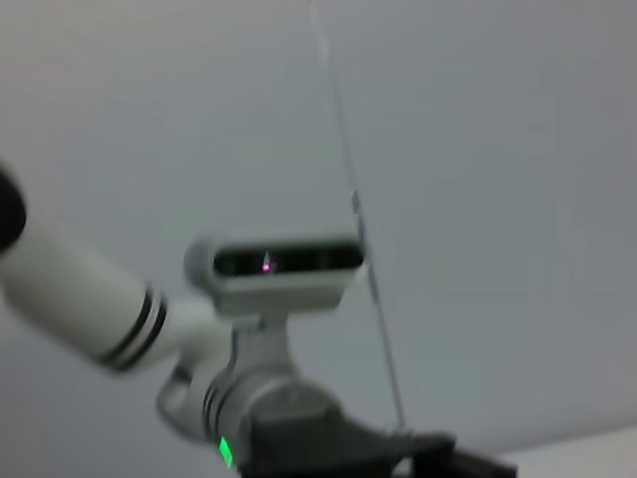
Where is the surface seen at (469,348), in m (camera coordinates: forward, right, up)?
(0.890, 0.147, -0.106)

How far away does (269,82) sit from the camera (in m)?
0.87

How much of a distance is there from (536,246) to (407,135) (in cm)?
16.6

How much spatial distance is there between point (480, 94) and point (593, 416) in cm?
33.5

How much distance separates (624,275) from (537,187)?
4.82 inches

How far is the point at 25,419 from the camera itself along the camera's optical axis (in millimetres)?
853

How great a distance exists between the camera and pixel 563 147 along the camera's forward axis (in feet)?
2.91

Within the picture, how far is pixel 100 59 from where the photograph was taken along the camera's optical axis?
0.86 metres

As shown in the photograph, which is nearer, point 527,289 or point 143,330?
point 143,330

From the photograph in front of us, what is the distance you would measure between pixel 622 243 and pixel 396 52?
11.37 inches

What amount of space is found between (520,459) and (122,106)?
19.68 inches

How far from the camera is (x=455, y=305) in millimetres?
887

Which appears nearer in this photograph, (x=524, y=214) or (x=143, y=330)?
(x=143, y=330)

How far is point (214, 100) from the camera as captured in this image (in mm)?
867

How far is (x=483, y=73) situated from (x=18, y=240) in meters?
0.52

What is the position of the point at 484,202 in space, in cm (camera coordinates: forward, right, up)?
(88.4, 16.1, 3.5)

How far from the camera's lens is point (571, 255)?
0.89 meters

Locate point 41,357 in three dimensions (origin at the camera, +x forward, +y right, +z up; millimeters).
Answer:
(852, -253, -108)

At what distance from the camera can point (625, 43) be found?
2.904 feet

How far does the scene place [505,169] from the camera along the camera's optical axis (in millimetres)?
884

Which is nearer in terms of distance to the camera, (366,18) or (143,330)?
(143,330)
